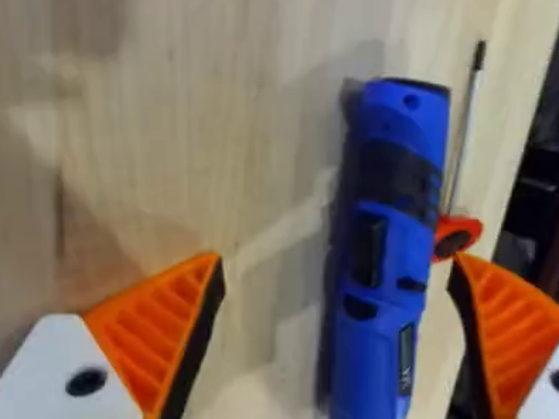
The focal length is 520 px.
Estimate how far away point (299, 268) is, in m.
0.231
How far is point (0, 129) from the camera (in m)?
0.131
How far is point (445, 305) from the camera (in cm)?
34.8
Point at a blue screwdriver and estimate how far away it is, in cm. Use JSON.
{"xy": [401, 111], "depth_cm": 19.5}
